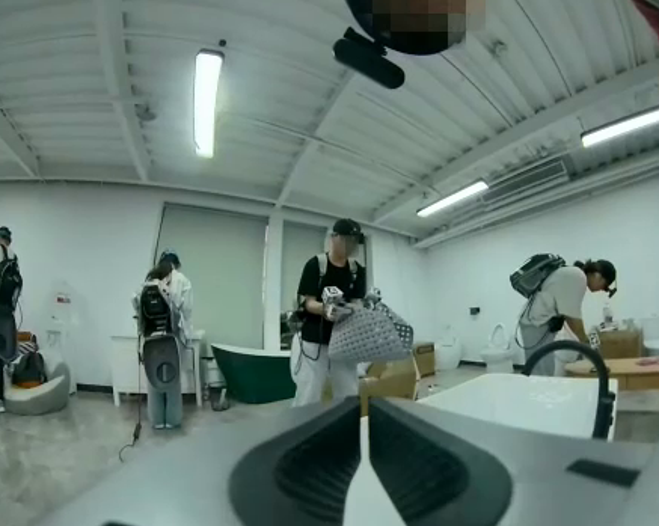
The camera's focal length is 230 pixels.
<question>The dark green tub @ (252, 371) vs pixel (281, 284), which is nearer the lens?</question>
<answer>The dark green tub @ (252, 371) is closer.</answer>
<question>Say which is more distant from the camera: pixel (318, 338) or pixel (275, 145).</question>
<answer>I'd go with pixel (275, 145).</answer>
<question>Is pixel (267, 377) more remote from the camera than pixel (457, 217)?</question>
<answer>No</answer>
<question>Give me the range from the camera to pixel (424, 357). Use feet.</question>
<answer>Somewhere near 9.9ft.</answer>
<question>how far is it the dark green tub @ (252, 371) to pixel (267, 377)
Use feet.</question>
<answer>Somewhere around 0.6ft.</answer>
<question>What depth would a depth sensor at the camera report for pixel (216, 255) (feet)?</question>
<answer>Depth: 10.2ft.</answer>
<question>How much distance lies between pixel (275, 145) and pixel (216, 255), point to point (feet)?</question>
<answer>Estimated: 5.4ft.</answer>
